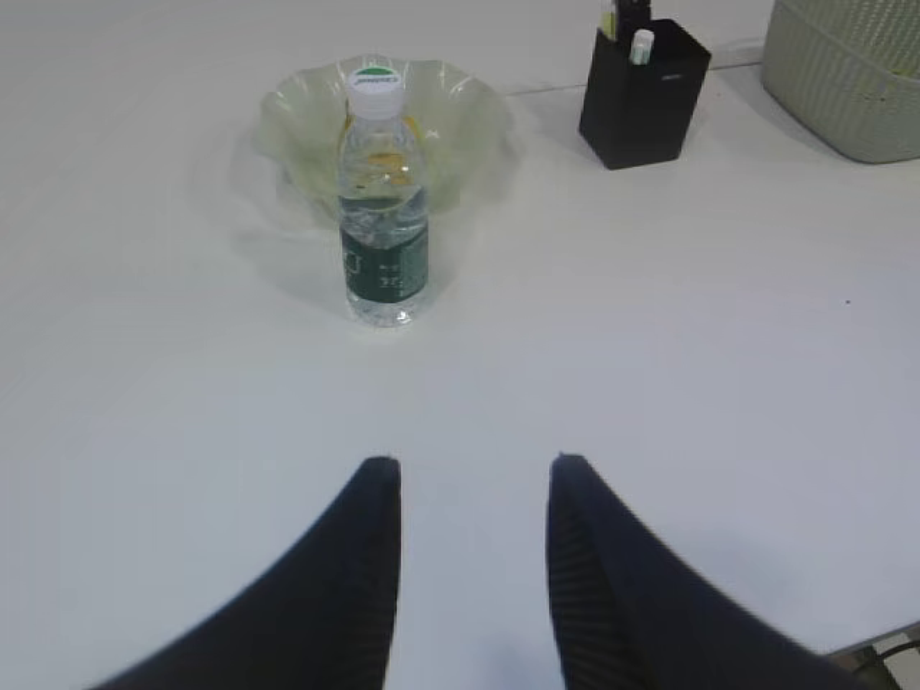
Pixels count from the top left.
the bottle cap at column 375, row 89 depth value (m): 0.388
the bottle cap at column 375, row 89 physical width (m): 0.031
